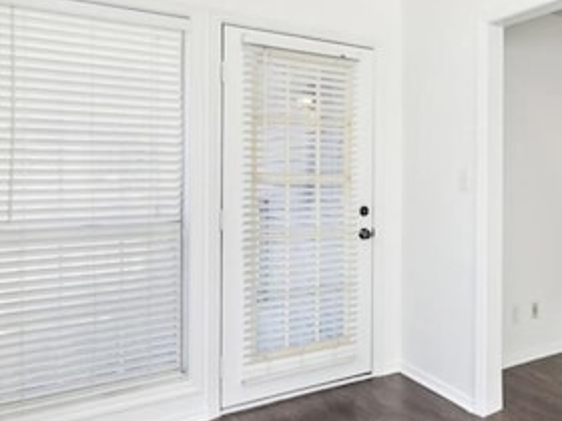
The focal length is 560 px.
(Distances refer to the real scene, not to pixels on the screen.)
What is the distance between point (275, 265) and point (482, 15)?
6.10ft

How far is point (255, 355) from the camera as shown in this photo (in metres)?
3.37

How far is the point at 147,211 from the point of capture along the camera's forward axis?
3.12m

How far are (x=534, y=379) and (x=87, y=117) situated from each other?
3003 mm

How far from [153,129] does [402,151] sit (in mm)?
1520

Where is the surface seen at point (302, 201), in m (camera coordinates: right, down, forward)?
(0.16, -0.06, 3.43)

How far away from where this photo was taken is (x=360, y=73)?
11.5ft

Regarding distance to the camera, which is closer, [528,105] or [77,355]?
[77,355]

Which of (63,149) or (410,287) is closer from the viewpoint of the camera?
(63,149)

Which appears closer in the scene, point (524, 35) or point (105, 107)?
point (105, 107)

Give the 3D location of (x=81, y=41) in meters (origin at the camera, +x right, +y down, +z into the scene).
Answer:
(-0.91, -0.83, 2.97)

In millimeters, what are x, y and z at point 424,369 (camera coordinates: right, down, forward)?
(921, 1011, 3456)

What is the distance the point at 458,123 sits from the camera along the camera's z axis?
306 cm

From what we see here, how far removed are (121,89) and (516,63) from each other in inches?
100

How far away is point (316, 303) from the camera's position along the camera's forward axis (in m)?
3.51

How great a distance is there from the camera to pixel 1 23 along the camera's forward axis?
2.86m

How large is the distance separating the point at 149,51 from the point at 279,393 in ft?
6.71

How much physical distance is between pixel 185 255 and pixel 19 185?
814mm

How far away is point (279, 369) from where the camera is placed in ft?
11.2

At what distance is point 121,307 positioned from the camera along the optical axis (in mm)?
3122

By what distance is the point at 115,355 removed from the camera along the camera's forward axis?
312 centimetres
